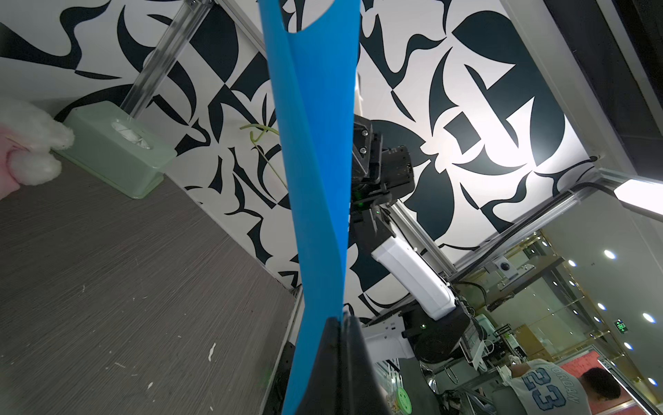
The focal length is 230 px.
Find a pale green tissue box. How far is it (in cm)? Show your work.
Pixel: (116, 149)
Edges: (97, 176), (133, 118)
Size in pixels = √((133 - 97)² + (176 - 118)²) = 68 px
True size ≈ 15.4 cm
Depth = focal length · true size / size in pixels = 230 · 15.4 / 68 = 52.1 cm
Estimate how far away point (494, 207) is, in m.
0.70
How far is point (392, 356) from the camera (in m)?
0.44
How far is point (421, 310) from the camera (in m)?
0.41
